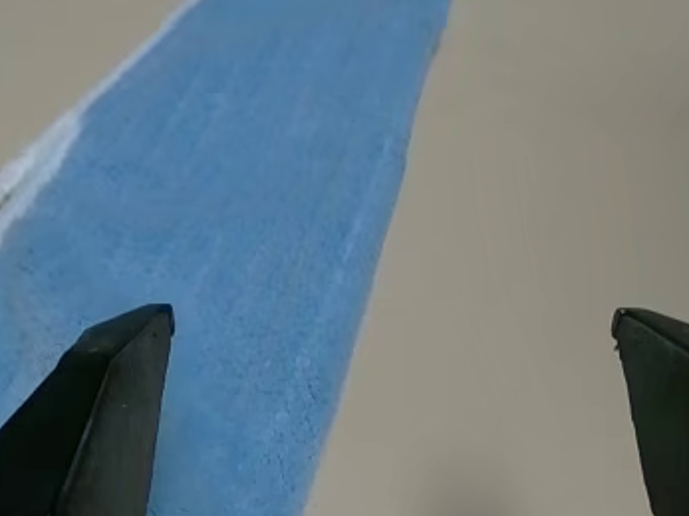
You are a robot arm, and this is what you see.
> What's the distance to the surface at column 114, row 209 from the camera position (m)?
0.236 meters
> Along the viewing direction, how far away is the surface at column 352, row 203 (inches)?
9.6 inches
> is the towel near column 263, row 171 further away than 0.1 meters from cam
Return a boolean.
true
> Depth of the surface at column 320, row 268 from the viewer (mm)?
225 millimeters
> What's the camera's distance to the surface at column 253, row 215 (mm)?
238 millimeters
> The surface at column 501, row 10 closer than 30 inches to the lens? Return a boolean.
true
